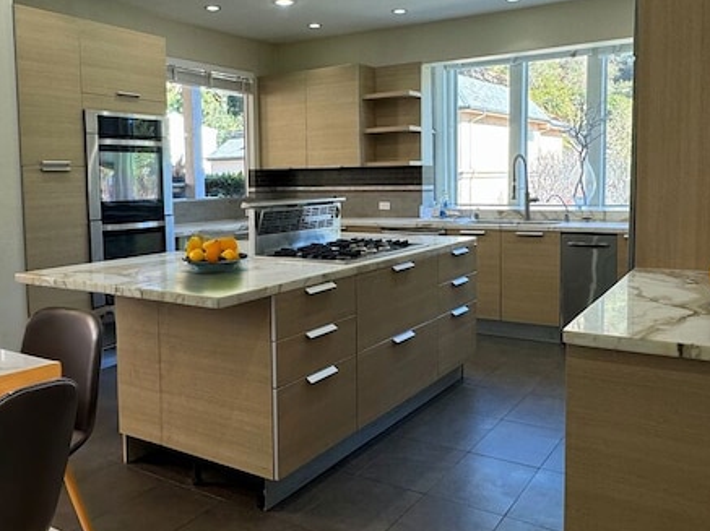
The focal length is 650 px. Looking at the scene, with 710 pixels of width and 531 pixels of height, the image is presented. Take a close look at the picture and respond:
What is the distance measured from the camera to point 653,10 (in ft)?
8.11

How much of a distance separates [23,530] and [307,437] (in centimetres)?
132

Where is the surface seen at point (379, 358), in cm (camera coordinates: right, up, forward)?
(11, -43, 311)

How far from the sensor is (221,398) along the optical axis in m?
2.51

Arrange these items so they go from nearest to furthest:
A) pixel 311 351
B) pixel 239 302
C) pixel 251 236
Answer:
pixel 239 302 → pixel 311 351 → pixel 251 236

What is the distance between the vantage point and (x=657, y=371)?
5.54 ft

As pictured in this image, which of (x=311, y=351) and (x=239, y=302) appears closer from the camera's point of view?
(x=239, y=302)

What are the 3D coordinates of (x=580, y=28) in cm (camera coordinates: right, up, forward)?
(179, 189, 528)

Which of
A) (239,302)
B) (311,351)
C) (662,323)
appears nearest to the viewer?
(662,323)

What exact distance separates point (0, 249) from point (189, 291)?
1.98 m

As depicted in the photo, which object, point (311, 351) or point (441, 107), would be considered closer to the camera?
point (311, 351)

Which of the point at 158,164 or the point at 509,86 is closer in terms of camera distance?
the point at 158,164

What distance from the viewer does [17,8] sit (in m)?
3.52

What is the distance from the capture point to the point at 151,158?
4419 millimetres

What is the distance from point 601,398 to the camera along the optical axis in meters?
1.77

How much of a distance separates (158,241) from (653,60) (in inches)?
129

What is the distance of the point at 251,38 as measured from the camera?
20.6 ft

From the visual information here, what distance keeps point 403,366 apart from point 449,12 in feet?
11.4

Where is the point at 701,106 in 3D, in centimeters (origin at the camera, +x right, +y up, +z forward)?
(124, 58, 244)

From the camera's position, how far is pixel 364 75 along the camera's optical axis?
5.94m

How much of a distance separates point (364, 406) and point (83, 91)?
260 cm

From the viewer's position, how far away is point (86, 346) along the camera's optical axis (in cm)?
210

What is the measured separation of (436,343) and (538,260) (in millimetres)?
1758
